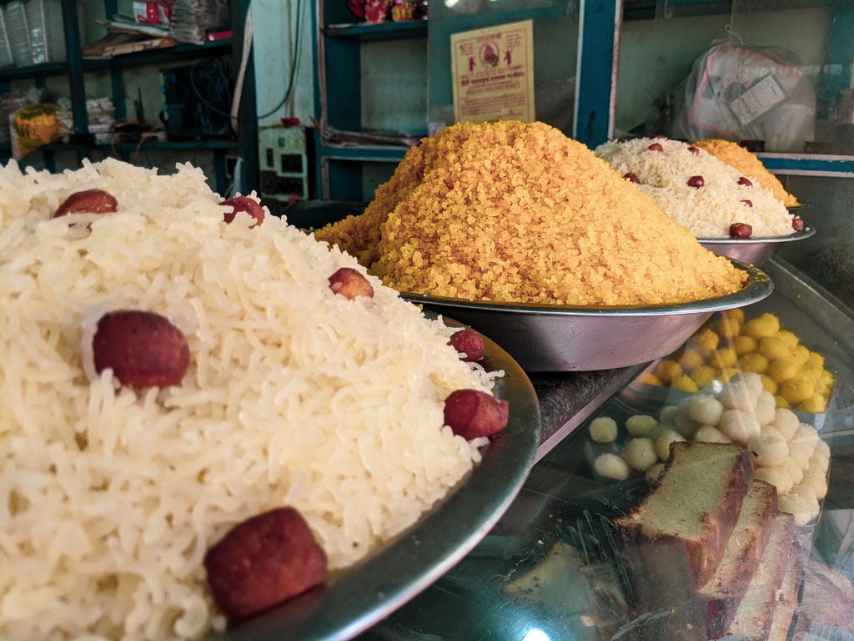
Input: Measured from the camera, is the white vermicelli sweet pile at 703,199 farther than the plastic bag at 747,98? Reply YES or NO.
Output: NO
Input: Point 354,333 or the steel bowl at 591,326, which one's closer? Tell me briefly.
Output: Of the steel bowl at 591,326 and point 354,333, the shallower in depth is point 354,333.
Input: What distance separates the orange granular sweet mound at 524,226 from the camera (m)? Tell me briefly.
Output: The orange granular sweet mound at 524,226 is at a depth of 0.811 metres.
